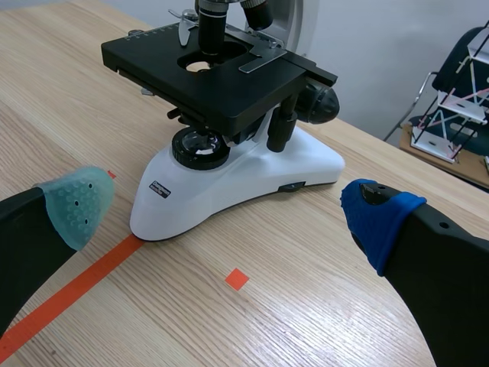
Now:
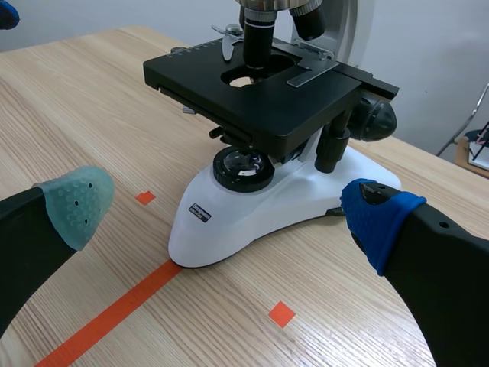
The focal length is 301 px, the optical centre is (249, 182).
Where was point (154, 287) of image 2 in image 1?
[117, 260]
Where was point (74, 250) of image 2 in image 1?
on the gripper
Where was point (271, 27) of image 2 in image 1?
[223, 17]
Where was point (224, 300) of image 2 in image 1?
[184, 269]
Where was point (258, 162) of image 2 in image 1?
[215, 142]
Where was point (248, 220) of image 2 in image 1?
[206, 196]
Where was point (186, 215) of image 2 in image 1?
[147, 192]
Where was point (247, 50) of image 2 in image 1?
[201, 38]
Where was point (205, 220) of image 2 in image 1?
[165, 196]
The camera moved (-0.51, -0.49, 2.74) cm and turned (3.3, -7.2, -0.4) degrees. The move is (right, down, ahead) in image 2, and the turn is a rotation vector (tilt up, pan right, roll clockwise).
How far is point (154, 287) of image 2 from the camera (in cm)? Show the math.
In image 1: (117, 260)
Lens distortion: small
Without the rotation = (117, 260) rotated by (-3.3, 7.2, 0.4) degrees = (158, 274)
Disparity in y = 274 − 287 = -13 px
Pixels from centre = 274 − 182 = 92 px
Depth = (focal length × move down − pixels from centre × move ahead) / disparity = (301 × (-0.49) − 92 × 2.74) / (-13) = (-147.49 − 252.08) / (-13) = -399.57 / (-13) = 30.7 cm
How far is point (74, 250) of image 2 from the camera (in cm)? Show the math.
In image 1: it moves with the camera, so can't triangulate
Depth ≈ 9.9 cm
